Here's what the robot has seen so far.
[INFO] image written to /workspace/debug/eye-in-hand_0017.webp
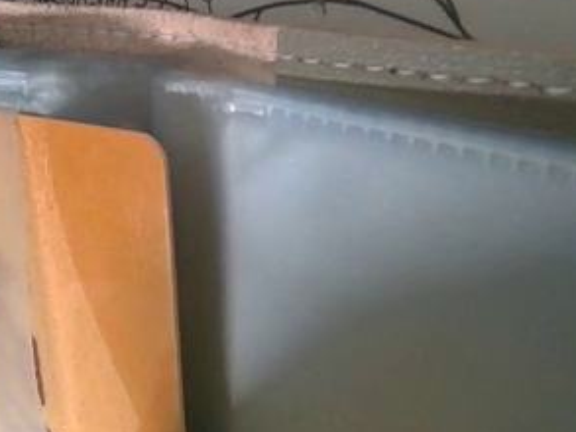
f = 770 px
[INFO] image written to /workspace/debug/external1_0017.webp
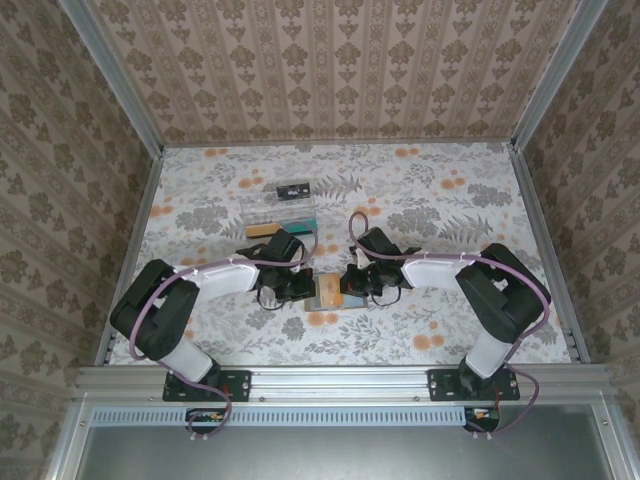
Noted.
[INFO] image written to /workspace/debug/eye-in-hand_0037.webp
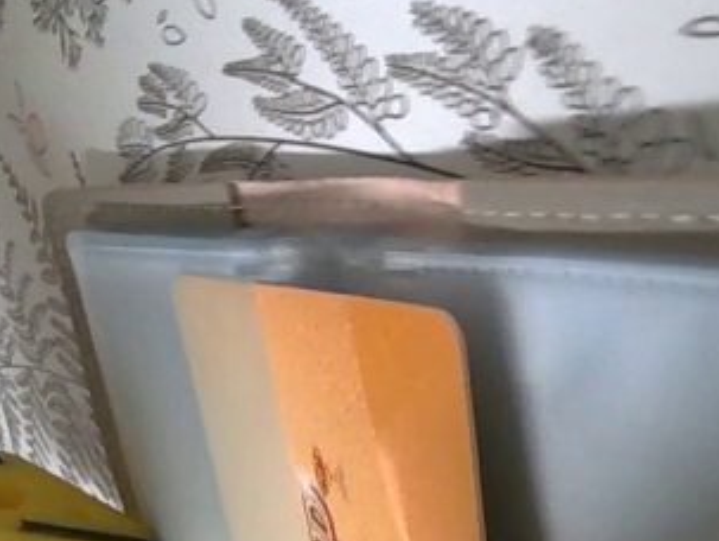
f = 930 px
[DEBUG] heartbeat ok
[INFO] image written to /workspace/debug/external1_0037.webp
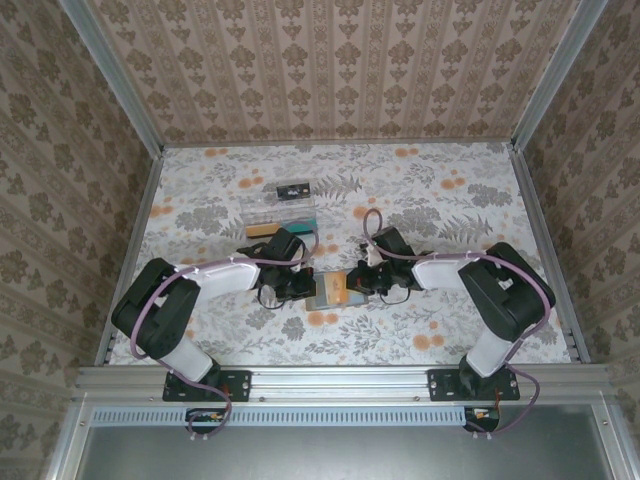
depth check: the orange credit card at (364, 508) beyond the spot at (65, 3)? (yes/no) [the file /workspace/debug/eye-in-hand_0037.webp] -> no
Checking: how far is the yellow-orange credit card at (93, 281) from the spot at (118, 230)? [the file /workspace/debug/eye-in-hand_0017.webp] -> 0.8 centimetres
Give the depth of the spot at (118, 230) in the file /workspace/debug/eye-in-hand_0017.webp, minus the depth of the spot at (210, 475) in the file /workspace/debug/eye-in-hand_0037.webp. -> -4.8 centimetres
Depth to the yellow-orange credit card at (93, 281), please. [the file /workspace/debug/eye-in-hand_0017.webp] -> 8.4 centimetres
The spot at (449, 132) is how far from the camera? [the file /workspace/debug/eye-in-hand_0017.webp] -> 6.6 centimetres
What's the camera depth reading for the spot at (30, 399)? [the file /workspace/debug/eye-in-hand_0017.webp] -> 9.7 centimetres
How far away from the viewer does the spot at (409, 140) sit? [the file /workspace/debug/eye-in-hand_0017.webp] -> 6.7 centimetres
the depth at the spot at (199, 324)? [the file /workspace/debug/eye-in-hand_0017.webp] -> 8.5 centimetres
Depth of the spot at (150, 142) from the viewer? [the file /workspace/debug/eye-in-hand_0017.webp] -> 7.5 centimetres
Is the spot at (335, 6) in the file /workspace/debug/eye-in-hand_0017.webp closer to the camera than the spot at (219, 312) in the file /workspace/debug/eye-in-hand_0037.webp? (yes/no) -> yes
